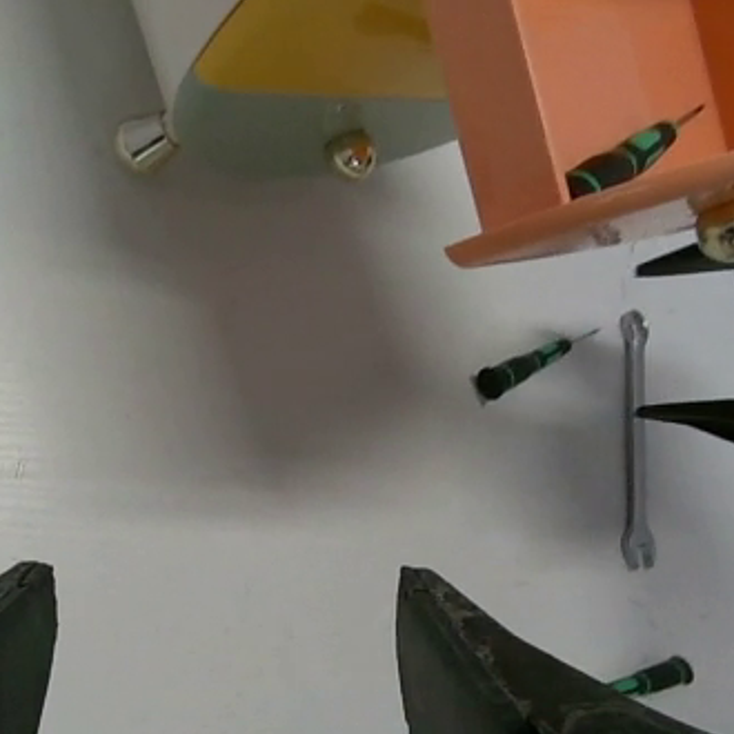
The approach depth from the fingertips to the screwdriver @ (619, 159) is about 175 millimetres.
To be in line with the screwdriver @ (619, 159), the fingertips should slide 121 millimetres right.
